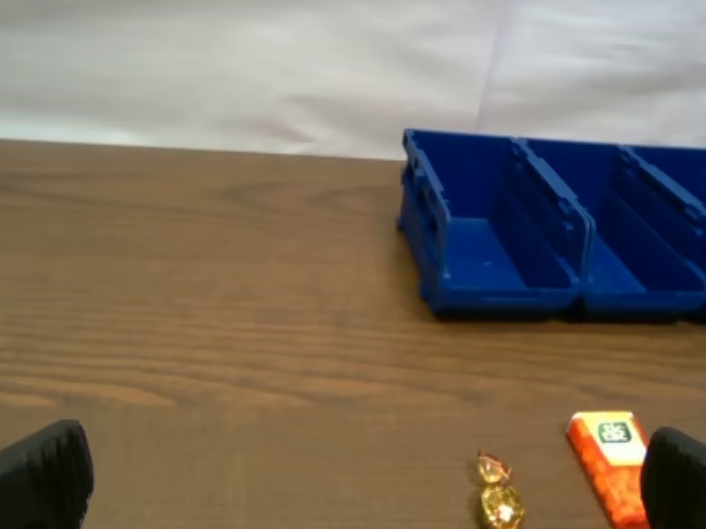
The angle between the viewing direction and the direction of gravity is 56 deg.
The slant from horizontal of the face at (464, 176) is 89 deg.
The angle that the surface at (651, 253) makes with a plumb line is 1 deg.
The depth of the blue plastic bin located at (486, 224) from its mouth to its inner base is 80 millimetres.
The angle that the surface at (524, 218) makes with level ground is 86 deg.
